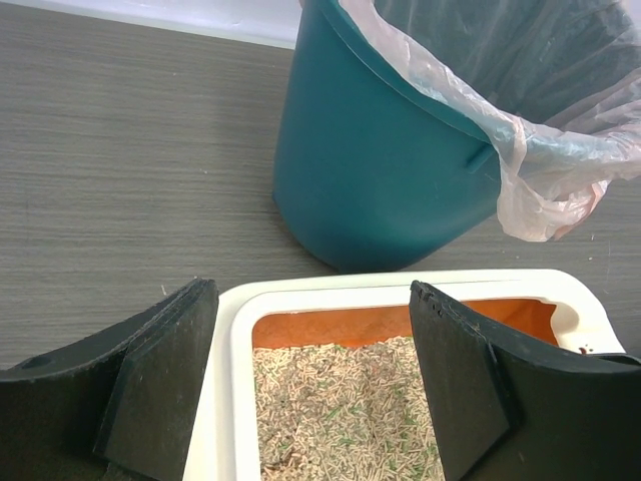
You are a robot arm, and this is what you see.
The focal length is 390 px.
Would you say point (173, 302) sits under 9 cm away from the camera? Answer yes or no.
No
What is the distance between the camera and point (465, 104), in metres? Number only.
0.181
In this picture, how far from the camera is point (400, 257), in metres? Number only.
0.364
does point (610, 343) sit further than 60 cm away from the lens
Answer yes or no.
No
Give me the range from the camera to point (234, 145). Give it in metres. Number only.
0.472
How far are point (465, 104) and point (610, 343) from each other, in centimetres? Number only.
31.3
